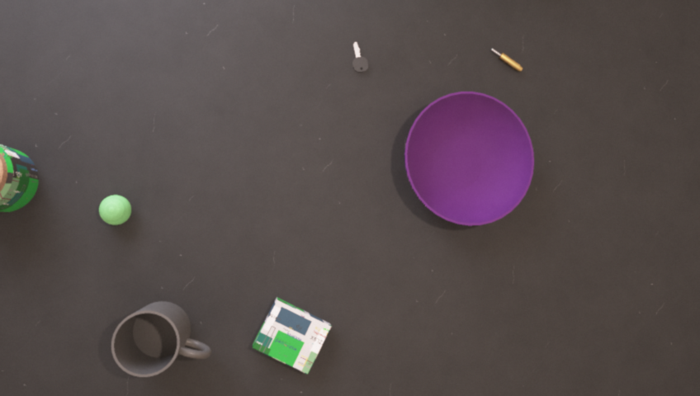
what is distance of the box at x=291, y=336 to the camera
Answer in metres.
0.74
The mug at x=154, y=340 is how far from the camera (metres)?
0.73
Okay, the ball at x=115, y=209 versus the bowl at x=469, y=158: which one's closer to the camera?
ball
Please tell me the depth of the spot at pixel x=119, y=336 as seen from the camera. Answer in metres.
0.66
